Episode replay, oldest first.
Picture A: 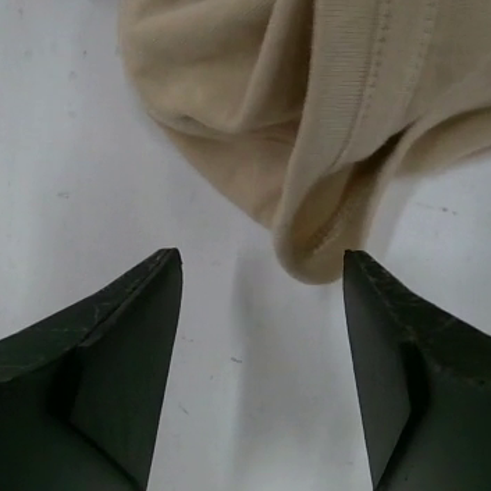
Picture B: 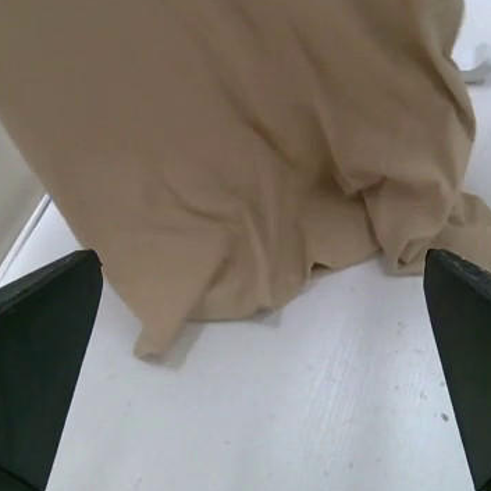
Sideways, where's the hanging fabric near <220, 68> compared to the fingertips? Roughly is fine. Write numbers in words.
Four centimetres left.
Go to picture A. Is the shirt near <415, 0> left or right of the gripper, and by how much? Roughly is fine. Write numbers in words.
Three centimetres right.
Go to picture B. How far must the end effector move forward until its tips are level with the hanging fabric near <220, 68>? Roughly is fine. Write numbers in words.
Twenty-three centimetres.
